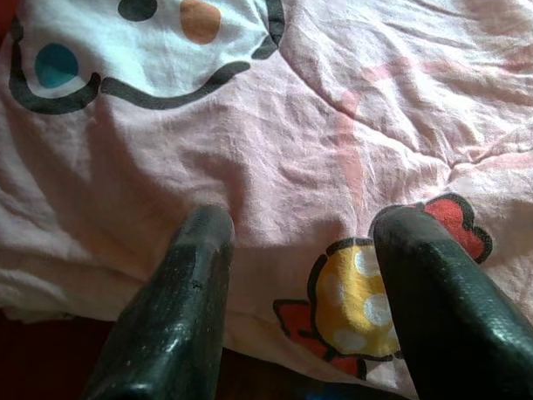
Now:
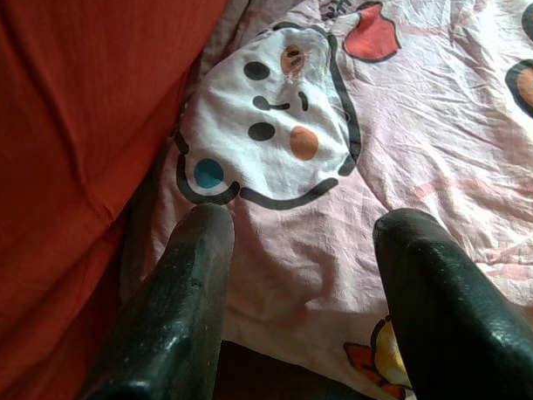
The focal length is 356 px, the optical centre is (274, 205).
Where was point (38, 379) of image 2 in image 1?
out of view
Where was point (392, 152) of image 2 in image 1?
[328, 29]
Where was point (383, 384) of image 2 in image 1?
[332, 357]
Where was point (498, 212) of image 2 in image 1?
[480, 98]
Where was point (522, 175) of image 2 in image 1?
[509, 47]
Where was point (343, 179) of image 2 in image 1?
[257, 63]
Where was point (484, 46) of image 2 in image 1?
out of view
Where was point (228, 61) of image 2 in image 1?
out of view
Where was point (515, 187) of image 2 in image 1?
[501, 63]
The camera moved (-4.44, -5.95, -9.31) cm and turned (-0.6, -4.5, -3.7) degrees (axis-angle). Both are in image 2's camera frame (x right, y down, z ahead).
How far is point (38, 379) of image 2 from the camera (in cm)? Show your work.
In image 1: out of view, so can't triangulate
Depth by eye ≈ 30.8 cm
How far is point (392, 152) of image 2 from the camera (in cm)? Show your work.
In image 1: (328, 29)
Lens distortion: small
With the camera's turn undone = (328, 29) rotated by (0.6, 4.5, 3.7) degrees = (369, 26)
Parallax in y = 26 - 152 = -126 px
Pixels from centre = 26 - 205 = -179 px
Depth = (focal length × move down - pixels from centre × move ahead) / parallax = (356 × (-5.95) - (-179) × (-9.31)) / (-126) = (-2118.2 - 1666.49) / (-126) = -3784.69 / (-126) = 30.0 cm
